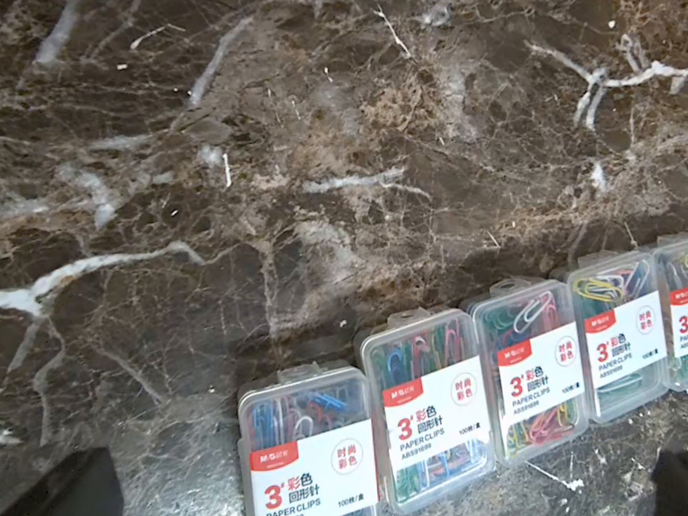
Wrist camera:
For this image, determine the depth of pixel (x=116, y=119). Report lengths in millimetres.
Around 211mm

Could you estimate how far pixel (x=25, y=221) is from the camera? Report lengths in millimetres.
Around 208mm

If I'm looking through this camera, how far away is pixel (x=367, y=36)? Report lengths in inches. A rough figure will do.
Around 9in

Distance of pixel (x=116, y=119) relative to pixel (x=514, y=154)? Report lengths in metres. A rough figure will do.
Around 0.18m

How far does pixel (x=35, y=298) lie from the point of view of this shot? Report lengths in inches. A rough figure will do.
Around 8in

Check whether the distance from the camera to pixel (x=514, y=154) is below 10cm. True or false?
False

